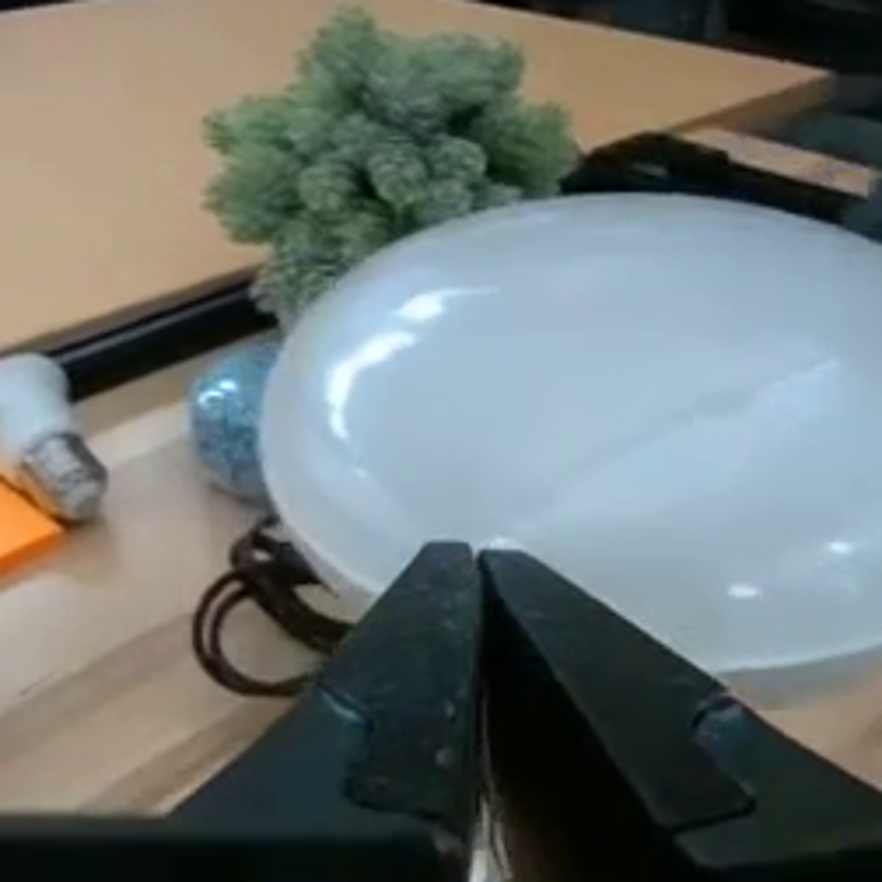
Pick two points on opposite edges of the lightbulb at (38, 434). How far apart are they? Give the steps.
True span ≈ 3.7 cm
Endpoints: (7, 479), (68, 394)
Span in the image = √((68 - 7)² + (479 - 394)²) = 105 px
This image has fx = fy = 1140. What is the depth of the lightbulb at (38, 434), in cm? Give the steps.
Depth = focal length × true span / span in the image = 1140 × 3.7 / 105 = 40.2 cm
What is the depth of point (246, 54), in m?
1.023
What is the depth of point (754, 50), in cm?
26.1
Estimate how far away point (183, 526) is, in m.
0.399
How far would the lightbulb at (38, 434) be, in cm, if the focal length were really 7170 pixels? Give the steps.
Depth = focal length × true span / span in the image = 7170 × 3.7 / 105 = 252.7 cm
